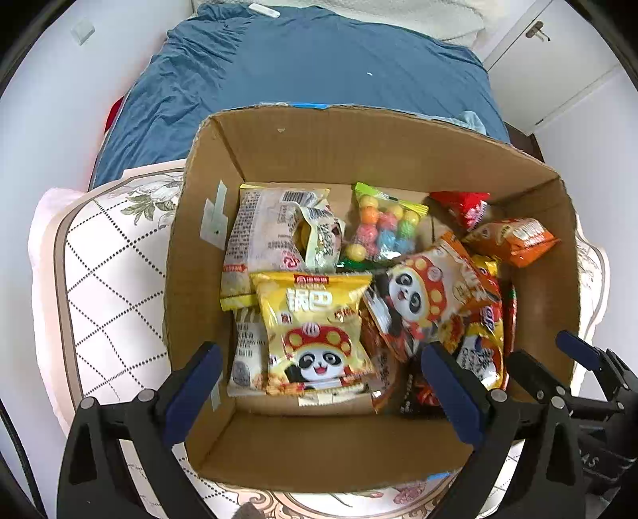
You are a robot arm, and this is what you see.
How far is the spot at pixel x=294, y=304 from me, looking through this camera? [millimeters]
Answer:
165mm
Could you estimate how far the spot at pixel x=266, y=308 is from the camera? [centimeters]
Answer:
16.8cm
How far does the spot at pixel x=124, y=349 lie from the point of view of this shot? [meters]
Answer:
0.184m
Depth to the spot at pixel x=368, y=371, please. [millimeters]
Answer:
170mm
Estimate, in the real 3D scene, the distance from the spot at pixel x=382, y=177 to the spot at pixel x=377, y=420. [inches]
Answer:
9.3in
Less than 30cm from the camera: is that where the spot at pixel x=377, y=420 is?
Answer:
yep
